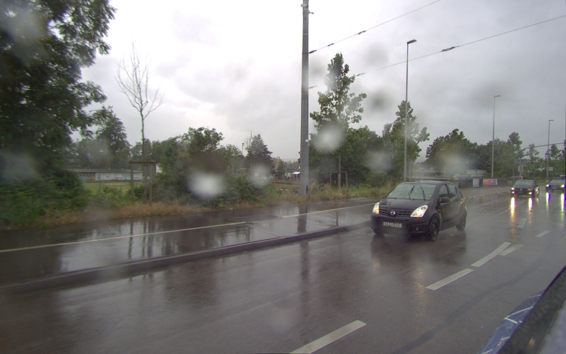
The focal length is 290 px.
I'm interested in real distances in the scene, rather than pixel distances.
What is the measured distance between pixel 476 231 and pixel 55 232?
11.3 m

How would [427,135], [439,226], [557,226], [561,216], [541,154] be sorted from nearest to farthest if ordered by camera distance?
[439,226]
[557,226]
[561,216]
[427,135]
[541,154]

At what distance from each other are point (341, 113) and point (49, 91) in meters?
14.9

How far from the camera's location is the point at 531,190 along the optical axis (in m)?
24.9

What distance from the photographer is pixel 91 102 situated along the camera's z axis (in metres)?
11.1

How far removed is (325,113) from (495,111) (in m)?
35.3

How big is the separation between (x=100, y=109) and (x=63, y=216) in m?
4.59

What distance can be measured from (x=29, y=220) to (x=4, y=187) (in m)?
0.96

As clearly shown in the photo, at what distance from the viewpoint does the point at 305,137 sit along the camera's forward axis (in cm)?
1548

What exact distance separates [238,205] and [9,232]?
6.49 meters

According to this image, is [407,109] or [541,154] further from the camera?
[541,154]

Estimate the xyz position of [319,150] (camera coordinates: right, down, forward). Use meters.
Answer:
(8.88, -4.90, 64.21)

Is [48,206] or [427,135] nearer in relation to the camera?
[48,206]

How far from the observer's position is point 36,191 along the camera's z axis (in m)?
7.70

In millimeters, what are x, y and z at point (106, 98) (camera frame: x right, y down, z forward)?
(-6715, -2791, 11377)

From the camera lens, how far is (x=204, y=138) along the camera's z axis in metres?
11.1

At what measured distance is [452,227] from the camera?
786 cm

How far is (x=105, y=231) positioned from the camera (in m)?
8.80

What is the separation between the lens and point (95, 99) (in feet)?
37.2

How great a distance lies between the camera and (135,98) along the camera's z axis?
945 cm

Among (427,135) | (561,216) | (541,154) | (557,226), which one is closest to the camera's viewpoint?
(557,226)

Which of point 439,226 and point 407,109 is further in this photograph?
point 407,109

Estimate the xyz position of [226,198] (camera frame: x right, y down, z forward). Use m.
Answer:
(-2.06, 0.94, 11.51)
